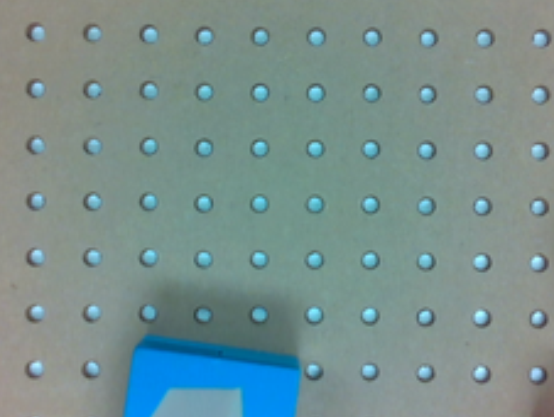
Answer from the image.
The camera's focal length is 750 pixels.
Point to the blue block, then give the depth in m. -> [268, 413], 0.31 m
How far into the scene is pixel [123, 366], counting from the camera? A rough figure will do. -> Close to 0.34 m.
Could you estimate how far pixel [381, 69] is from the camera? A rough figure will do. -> About 0.34 m from the camera.
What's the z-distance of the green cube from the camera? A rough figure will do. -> I can't tell, because I don't see any green cube.
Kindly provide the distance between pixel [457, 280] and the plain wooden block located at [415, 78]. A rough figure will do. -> I don't see a plain wooden block.
